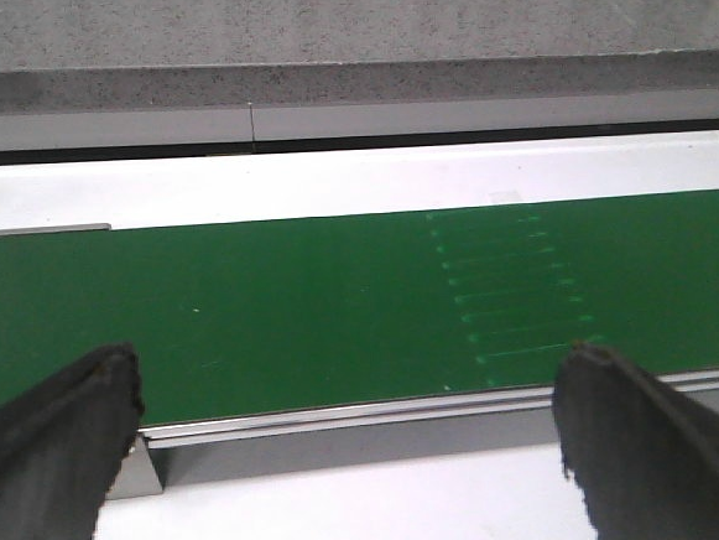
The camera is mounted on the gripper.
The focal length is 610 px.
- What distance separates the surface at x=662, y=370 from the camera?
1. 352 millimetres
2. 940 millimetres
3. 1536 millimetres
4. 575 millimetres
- 1.
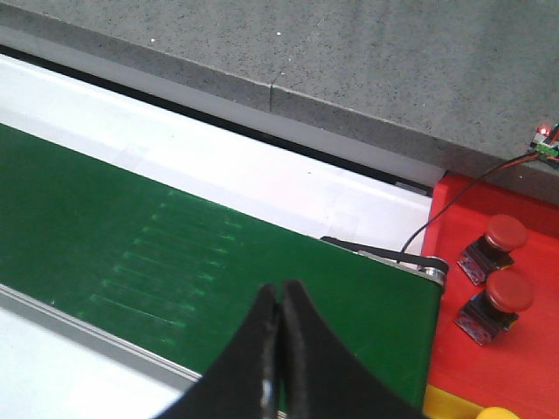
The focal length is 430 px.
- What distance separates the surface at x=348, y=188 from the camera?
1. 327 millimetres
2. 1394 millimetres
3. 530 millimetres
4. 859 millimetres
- 3.
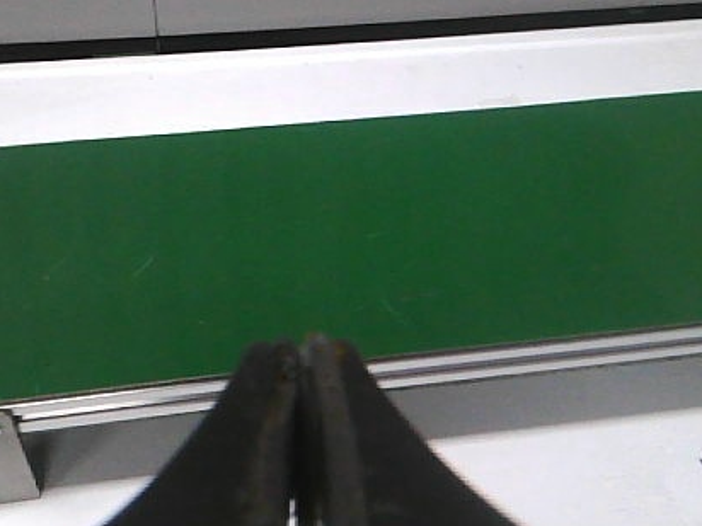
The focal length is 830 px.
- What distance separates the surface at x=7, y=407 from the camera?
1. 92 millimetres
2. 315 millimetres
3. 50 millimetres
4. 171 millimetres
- 2.
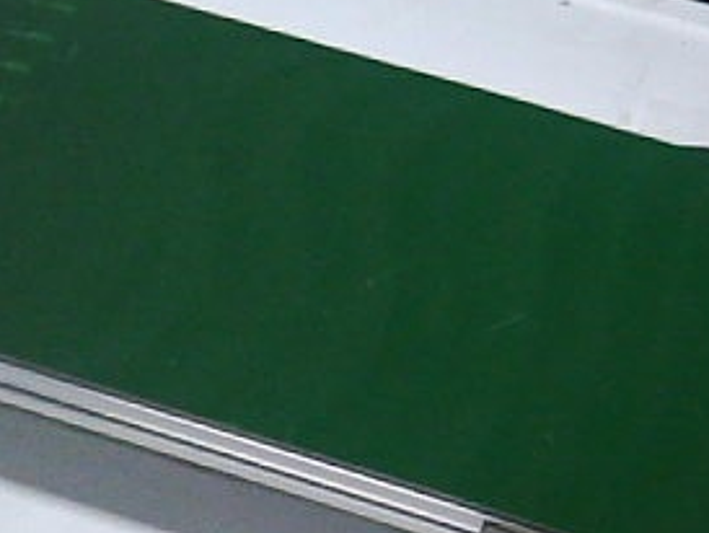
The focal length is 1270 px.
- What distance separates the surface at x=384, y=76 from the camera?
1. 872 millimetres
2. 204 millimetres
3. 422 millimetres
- 3.
